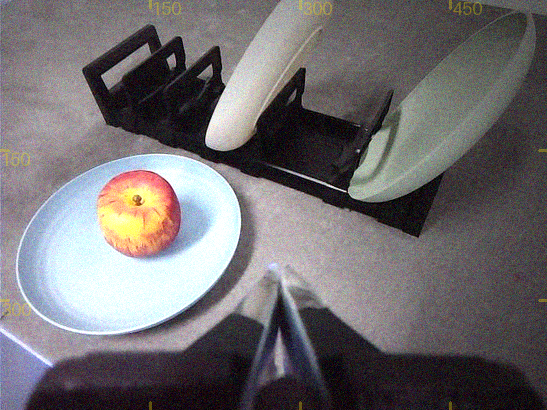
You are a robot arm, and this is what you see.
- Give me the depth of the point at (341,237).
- 37.5 cm
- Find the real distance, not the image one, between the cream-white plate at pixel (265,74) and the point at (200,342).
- 25.7 cm
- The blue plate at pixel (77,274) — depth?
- 34.5 cm
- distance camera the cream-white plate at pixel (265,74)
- 30.3 cm
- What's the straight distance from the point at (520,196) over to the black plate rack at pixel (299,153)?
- 23.4 cm
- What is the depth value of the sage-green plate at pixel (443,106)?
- 37.1 cm
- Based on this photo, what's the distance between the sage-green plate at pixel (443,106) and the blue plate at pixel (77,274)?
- 37.3 cm
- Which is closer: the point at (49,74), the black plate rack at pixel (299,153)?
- the black plate rack at pixel (299,153)
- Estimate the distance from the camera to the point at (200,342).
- 8.3 cm
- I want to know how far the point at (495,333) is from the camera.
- 31.1 cm
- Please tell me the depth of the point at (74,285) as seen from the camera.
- 33.8 cm
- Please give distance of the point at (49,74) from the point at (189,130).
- 27.9 cm
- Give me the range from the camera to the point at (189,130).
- 46.8 cm
